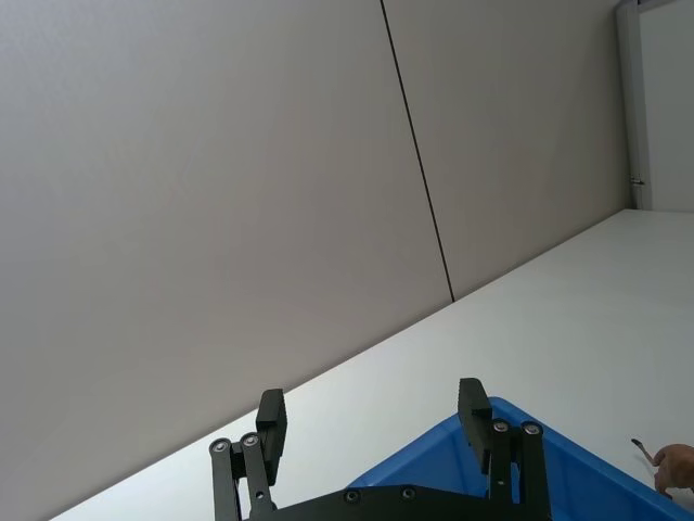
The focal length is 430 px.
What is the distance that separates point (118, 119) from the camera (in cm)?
42.5

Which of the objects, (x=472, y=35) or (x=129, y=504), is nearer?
(x=129, y=504)

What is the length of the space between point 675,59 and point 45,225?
34.42 inches

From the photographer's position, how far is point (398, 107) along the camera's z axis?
0.56m

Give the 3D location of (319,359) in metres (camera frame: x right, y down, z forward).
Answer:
(-0.039, 0.140, 0.568)

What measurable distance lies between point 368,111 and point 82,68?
31.3 cm

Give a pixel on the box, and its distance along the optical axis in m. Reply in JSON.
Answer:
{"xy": [586, 468], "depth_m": 0.260}

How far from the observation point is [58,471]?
0.44 m

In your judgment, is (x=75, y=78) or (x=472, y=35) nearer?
(x=75, y=78)

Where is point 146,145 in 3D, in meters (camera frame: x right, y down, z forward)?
(-0.209, -0.112, 0.440)

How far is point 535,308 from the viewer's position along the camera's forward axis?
0.57 metres

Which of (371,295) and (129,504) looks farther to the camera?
(371,295)

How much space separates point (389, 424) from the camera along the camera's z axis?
43.9cm

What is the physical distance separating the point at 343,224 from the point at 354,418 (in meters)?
0.24

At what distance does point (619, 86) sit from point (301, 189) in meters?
0.61

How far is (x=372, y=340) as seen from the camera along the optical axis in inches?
23.69

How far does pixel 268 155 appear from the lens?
49.8 centimetres

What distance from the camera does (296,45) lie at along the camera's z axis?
49.4 cm
